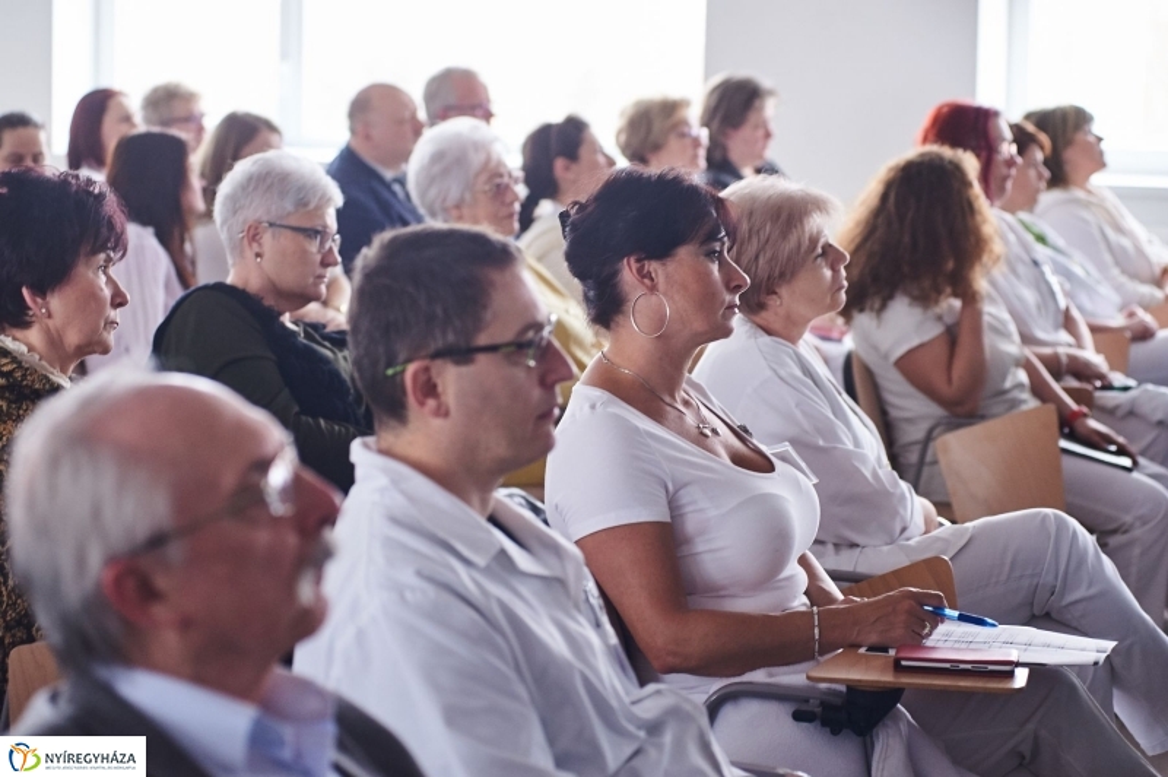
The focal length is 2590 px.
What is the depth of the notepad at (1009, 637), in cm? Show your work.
Opposite edges: (929, 636), (1109, 653)
True size ≈ 25.5 cm
Size in pixels = √((1109 − 929)² + (653 − 636)²) = 181 px
Distance from the camera = focal length × true size ÷ size in pixels = 2590 × 25.5 ÷ 181 = 364.9 cm
